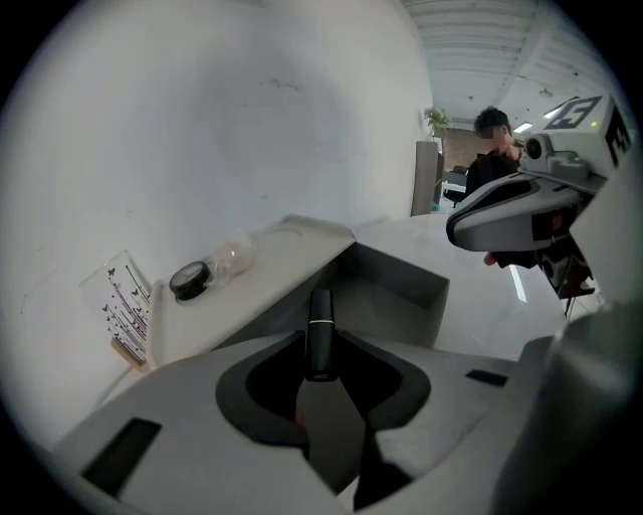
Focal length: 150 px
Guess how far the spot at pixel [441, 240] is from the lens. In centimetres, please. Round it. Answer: ~30 cm
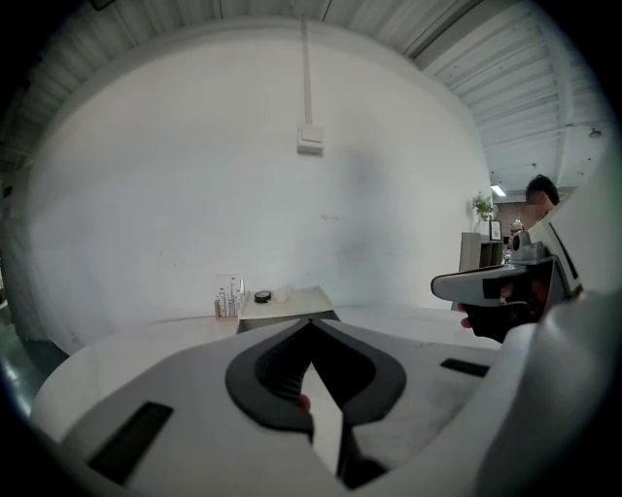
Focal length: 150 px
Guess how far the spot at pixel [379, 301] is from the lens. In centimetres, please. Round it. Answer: ~56 cm
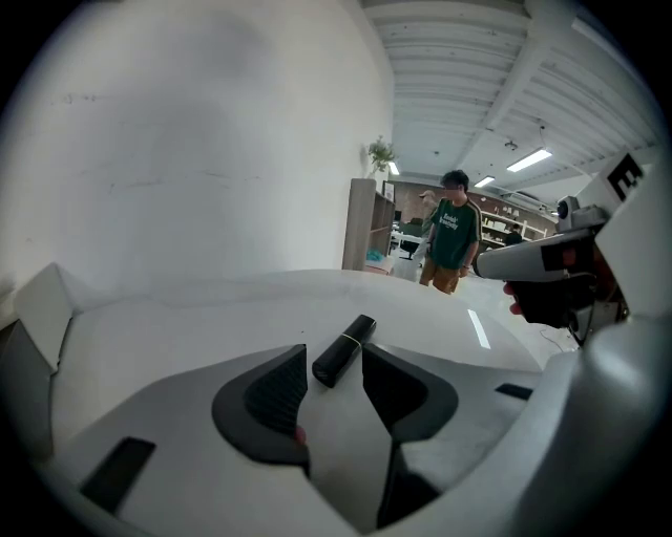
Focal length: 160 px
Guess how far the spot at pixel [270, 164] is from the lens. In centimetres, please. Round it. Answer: ~34 cm
